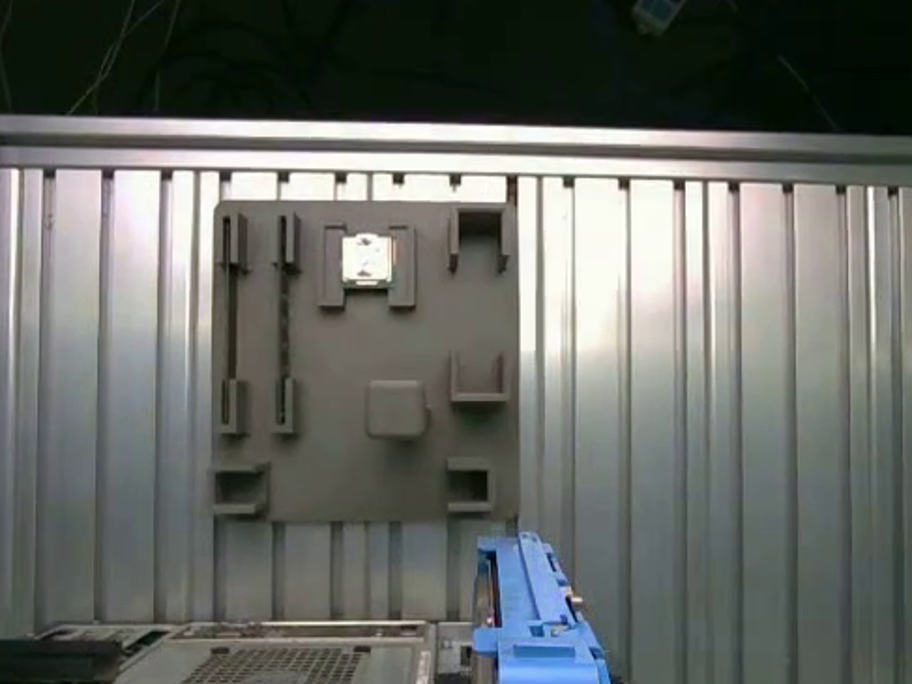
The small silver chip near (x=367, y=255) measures 1.3 in across.
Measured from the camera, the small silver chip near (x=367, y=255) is 19.3 in away.
